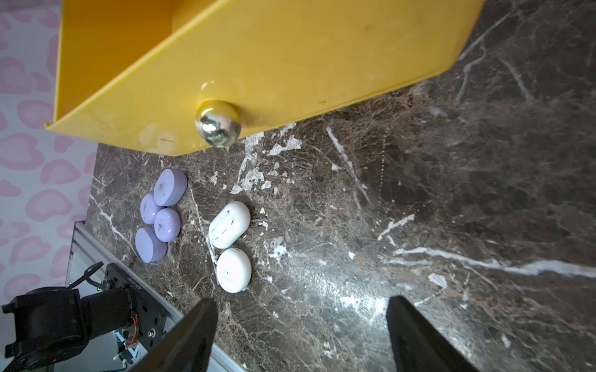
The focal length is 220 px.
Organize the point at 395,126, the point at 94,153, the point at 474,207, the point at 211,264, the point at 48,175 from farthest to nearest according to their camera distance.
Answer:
the point at 94,153
the point at 48,175
the point at 211,264
the point at 395,126
the point at 474,207

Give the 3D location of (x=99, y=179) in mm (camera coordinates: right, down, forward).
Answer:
(-460, -15, 504)

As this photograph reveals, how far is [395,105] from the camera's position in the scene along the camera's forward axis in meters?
0.20

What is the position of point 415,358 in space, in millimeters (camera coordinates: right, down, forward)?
(40, 55, 74)

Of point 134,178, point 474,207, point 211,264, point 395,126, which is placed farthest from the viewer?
point 134,178

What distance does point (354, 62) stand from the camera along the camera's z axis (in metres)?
0.08

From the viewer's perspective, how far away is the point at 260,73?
0.290 ft

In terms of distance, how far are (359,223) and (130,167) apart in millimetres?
464

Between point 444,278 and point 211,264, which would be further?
point 211,264

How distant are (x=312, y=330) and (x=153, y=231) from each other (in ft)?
0.97

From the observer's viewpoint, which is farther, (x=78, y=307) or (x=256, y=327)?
(x=78, y=307)

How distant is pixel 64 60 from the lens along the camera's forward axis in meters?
0.14

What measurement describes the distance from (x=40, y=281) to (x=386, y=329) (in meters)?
0.78

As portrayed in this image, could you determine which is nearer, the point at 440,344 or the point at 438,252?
the point at 440,344

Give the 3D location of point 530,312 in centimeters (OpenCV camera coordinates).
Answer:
(16.6, 8.4, 15.3)

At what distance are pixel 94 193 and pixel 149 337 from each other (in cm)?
35.7

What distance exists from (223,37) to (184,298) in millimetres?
368

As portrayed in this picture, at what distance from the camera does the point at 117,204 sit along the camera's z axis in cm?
45.7

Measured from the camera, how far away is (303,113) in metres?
0.12

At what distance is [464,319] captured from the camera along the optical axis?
171 millimetres

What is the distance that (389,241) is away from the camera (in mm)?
200

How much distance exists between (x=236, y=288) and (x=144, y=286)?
0.793 feet

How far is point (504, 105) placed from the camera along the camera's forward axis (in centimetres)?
16.6
